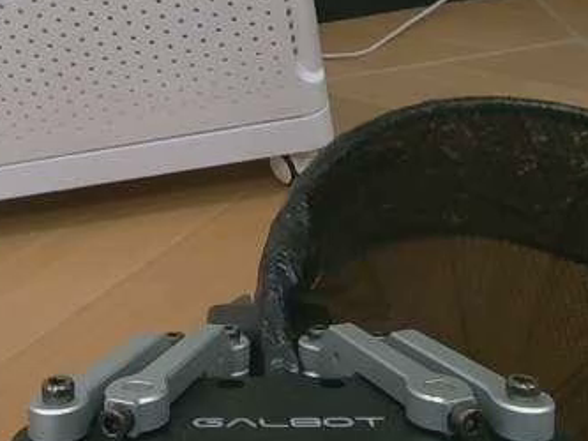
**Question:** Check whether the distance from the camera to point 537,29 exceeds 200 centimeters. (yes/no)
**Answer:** no

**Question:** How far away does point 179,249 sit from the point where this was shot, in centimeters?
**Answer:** about 74.8 centimeters

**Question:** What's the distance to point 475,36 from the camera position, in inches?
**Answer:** about 42.3 inches

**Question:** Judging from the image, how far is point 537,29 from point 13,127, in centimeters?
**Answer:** about 77.2 centimeters

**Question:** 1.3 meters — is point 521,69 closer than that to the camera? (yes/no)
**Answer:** yes

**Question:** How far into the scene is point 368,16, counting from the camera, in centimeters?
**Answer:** about 119.7 centimeters

